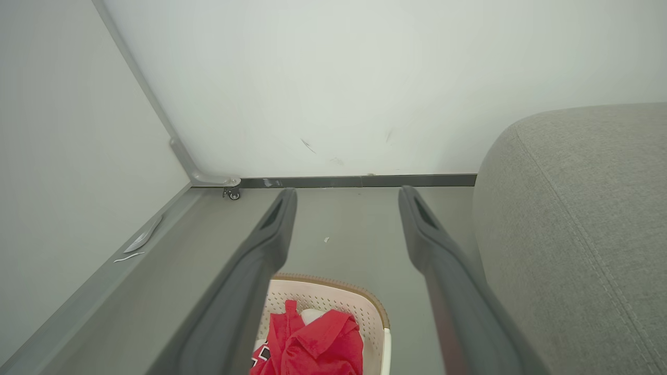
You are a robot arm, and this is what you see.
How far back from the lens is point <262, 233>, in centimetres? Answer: 8.5
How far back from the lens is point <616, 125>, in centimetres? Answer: 30.3
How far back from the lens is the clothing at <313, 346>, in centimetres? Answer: 39.3
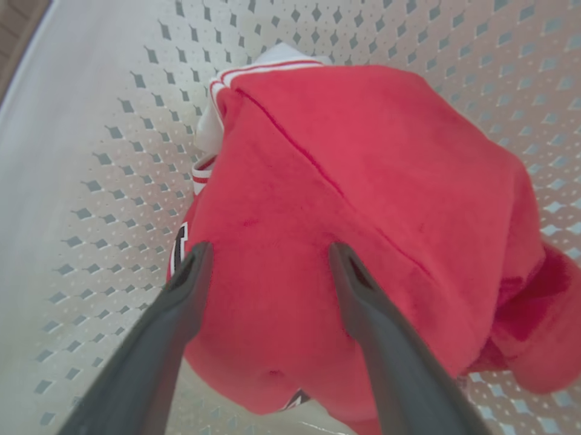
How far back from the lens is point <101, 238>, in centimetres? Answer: 13.7
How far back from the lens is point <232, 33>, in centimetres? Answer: 15.6
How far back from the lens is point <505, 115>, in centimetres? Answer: 15.8
